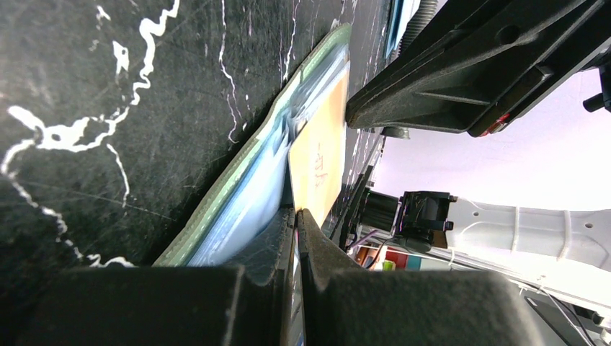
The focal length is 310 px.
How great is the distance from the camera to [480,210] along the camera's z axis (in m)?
0.445

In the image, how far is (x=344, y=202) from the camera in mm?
378

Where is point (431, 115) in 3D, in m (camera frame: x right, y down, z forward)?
(0.080, -0.037, 0.188)

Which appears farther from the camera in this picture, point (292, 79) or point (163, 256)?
point (292, 79)

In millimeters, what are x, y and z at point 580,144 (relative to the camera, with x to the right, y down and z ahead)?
(561, -63, 614)

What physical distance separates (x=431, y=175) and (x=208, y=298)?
806 mm

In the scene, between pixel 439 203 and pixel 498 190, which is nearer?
pixel 439 203

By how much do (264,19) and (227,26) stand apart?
0.020 meters

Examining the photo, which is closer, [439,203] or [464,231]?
[464,231]

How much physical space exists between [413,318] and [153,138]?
0.057m

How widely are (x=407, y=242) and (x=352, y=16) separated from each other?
374 millimetres

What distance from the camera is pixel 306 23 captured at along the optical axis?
12.6 cm

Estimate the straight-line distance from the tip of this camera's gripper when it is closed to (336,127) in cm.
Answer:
5.0

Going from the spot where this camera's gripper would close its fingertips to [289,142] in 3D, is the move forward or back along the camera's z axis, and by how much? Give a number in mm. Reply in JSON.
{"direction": "back", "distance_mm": 29}

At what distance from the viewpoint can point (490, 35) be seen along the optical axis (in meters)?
0.142

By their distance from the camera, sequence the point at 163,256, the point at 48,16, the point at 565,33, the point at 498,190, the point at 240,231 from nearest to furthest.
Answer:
the point at 48,16 → the point at 163,256 → the point at 240,231 → the point at 565,33 → the point at 498,190

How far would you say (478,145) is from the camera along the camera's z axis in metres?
0.692

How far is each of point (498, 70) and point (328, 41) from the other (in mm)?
95

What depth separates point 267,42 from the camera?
0.325ft

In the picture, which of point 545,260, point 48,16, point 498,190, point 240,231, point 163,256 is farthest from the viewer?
point 498,190

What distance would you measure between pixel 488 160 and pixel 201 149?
764 millimetres

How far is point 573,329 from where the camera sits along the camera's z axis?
738 mm

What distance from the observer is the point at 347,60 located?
0.536 feet

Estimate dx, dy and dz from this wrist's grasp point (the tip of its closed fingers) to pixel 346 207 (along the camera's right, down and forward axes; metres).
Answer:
(0.065, 0.024, 0.263)

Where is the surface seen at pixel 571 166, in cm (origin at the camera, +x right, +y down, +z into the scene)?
(56.3, -2.0, 63.6)

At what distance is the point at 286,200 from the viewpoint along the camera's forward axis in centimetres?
13.6

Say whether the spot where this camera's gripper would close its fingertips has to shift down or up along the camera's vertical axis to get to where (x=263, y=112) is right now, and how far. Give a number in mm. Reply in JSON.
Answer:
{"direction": "up", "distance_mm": 40}
